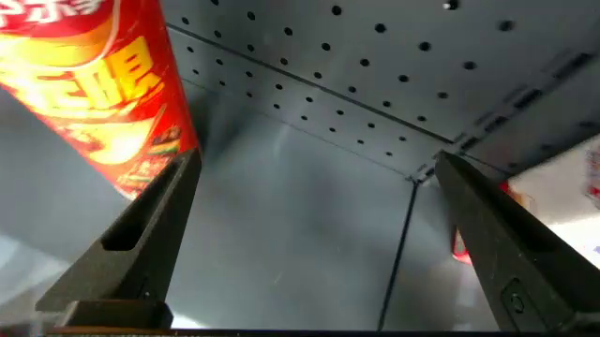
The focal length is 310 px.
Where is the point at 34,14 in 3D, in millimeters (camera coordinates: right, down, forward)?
(-75, -44, 87)

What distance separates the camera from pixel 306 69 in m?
0.22

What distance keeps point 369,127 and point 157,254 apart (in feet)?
0.63

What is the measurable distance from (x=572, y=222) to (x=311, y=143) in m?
0.19

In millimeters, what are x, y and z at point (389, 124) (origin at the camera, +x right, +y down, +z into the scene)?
(68, -32, 228)

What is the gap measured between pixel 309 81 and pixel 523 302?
186 millimetres

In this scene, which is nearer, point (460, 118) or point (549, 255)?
point (549, 255)

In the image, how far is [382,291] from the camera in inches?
9.31

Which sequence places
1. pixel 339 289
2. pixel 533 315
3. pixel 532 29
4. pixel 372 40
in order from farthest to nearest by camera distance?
pixel 339 289 > pixel 372 40 > pixel 532 29 > pixel 533 315

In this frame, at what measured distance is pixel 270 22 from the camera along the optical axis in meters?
0.19

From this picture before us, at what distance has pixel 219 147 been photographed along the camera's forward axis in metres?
0.27

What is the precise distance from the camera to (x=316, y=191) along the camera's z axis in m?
0.27

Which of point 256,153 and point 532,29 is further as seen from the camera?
point 256,153

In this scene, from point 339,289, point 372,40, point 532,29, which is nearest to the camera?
point 532,29

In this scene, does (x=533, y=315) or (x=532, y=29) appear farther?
(x=532, y=29)

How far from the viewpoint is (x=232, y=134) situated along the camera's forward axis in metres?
0.28

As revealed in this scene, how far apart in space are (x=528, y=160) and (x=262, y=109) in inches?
8.15

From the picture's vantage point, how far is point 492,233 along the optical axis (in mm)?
86

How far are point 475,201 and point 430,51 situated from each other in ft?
0.33

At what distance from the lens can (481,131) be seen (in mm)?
196

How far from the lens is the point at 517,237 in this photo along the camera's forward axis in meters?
0.08

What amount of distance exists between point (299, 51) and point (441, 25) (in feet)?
0.29

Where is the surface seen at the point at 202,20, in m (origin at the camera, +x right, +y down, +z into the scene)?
(-0.068, -0.105, 0.217)
